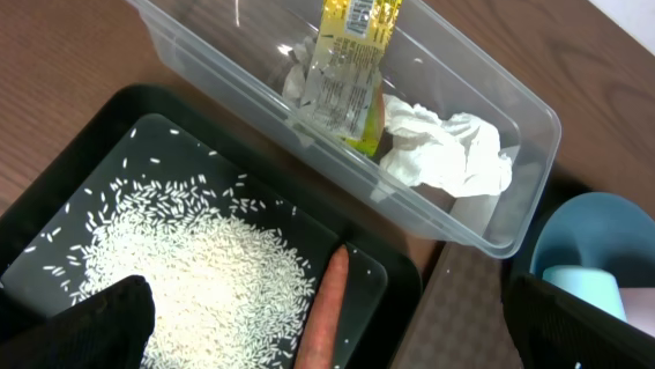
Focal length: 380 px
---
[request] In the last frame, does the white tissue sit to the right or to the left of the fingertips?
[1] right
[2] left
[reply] [1] right
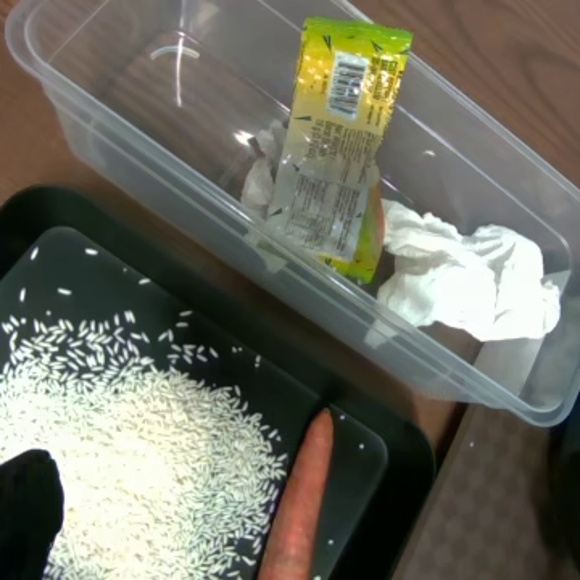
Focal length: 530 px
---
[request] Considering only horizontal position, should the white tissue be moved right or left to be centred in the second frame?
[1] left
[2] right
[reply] [1] left
